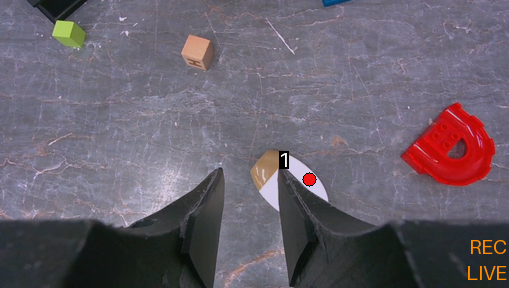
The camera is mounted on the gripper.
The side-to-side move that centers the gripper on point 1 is 3 inches to the right.
